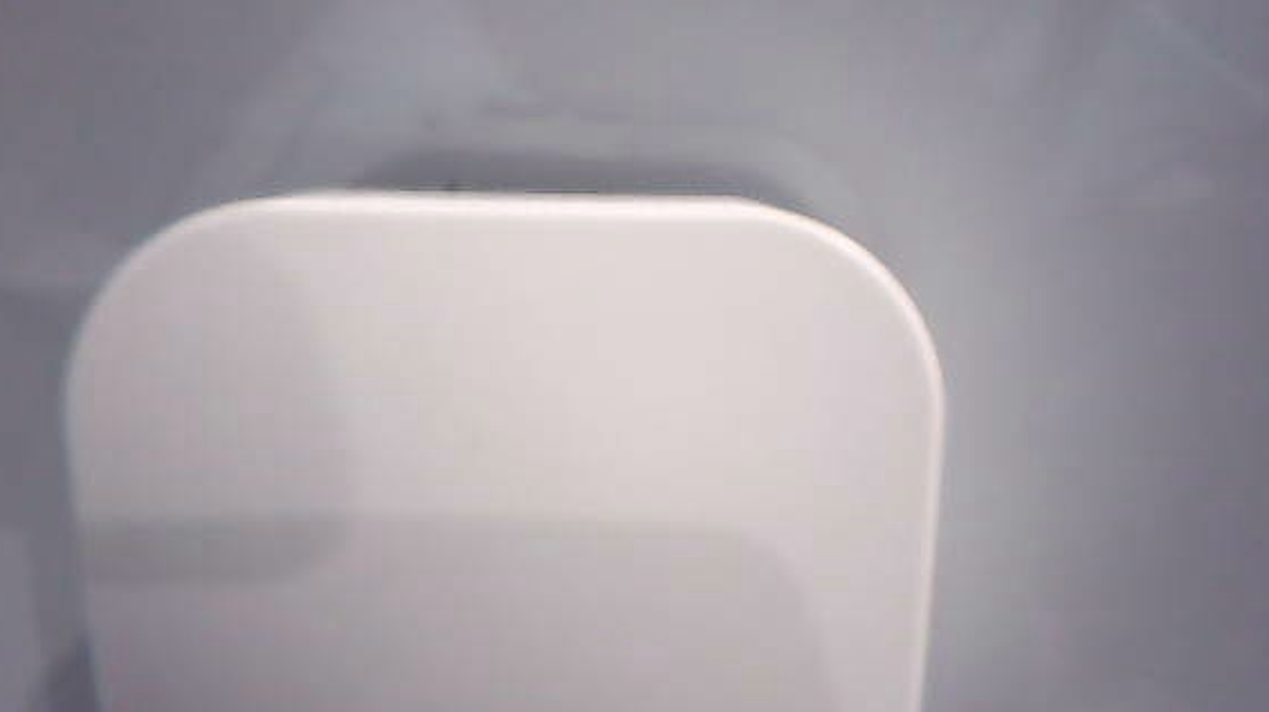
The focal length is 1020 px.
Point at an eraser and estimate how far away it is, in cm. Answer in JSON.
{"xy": [513, 591], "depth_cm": 8.0}
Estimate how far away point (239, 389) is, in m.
0.077
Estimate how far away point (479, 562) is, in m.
0.080
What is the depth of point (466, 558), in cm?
8.0
